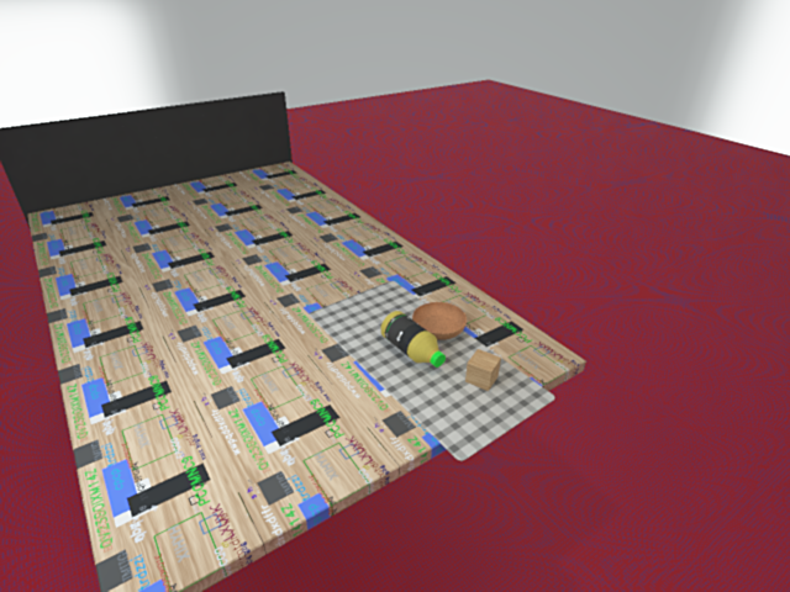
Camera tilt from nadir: 56 degrees
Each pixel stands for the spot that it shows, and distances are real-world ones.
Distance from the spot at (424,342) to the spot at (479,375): 12.7cm
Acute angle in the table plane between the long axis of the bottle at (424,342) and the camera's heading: 39 degrees
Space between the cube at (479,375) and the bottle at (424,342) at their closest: 5.0cm
